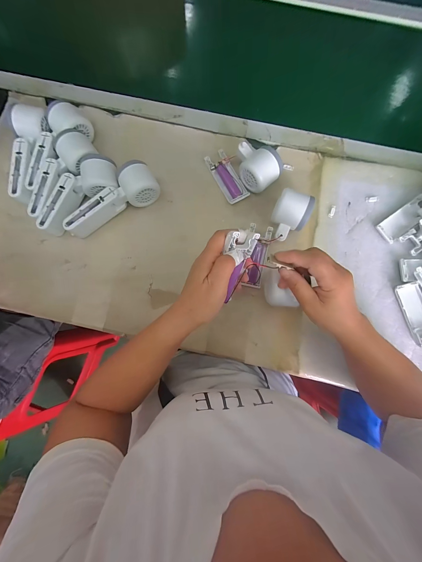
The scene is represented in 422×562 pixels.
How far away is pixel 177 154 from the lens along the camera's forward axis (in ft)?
1.396

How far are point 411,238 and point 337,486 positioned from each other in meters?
0.402

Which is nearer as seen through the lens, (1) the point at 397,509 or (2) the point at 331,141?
(1) the point at 397,509

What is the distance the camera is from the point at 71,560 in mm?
146

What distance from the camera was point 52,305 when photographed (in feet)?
1.264

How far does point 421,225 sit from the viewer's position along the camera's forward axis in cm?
37.6

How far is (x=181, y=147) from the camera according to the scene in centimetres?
42.7

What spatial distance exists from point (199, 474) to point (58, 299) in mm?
346

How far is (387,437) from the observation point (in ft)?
0.933

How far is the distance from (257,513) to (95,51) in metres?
1.240

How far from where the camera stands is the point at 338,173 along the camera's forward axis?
407mm

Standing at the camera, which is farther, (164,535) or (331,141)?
(331,141)

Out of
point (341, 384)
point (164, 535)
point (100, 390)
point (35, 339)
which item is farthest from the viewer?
point (35, 339)

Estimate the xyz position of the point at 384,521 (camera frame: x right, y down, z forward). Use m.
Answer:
(0.125, 0.173, 0.162)

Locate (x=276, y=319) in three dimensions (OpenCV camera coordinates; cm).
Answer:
(10.8, 6.3, 37.3)

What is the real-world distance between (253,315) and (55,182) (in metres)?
0.399

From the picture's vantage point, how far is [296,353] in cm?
36.9

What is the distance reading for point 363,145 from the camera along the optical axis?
0.440 m

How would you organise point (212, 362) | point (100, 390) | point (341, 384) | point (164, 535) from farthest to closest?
point (212, 362), point (341, 384), point (100, 390), point (164, 535)

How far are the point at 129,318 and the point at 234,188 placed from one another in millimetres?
293

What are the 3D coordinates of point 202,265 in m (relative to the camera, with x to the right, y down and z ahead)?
(-0.010, -0.017, 0.250)

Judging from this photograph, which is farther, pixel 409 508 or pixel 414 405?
pixel 414 405

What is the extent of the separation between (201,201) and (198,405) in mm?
327
